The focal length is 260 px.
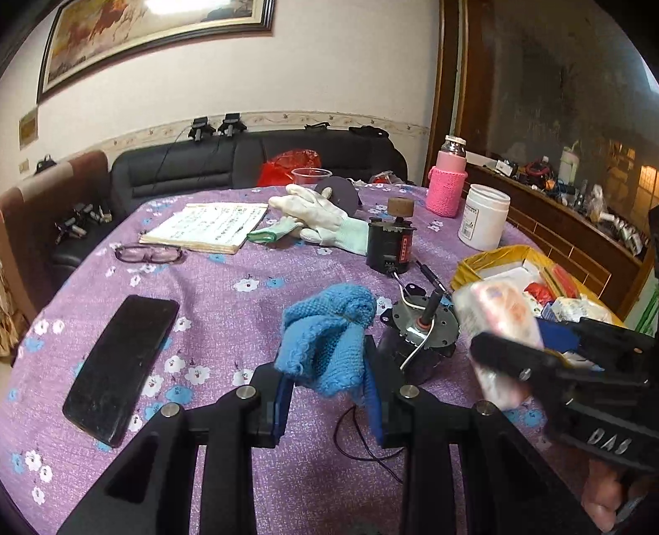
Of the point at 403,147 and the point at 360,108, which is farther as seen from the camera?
the point at 403,147

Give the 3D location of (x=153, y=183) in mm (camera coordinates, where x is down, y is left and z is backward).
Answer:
(-474, 969, -1119)

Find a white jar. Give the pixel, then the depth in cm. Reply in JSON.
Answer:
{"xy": [485, 223], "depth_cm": 38.3}

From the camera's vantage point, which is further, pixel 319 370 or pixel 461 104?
pixel 461 104

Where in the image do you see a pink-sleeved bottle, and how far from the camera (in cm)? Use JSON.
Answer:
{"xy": [447, 183], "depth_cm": 49.4}

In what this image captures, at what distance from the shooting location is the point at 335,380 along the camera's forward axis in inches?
3.38

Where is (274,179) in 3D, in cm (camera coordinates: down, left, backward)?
(-41.1, 25.5, -112.0)

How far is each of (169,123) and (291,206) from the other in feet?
4.878

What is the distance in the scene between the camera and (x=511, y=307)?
11.9 cm

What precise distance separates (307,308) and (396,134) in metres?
1.892

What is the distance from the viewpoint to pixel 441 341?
16.2cm

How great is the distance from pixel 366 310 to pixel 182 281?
0.824 feet

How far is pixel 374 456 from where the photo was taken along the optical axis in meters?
0.134

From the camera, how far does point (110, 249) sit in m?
0.314

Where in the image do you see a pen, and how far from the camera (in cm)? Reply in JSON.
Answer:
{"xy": [433, 279], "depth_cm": 31.0}

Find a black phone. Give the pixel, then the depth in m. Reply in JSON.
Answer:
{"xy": [120, 370], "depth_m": 0.150}

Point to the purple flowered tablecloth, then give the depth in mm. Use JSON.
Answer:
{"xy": [212, 295], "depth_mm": 258}

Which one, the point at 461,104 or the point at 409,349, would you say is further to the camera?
the point at 461,104

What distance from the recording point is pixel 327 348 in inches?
3.70

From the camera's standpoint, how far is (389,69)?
53.15 inches

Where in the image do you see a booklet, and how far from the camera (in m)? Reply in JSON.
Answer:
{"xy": [208, 225], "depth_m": 0.409}

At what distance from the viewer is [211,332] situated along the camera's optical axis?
0.704ft

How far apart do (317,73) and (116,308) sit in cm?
168.0
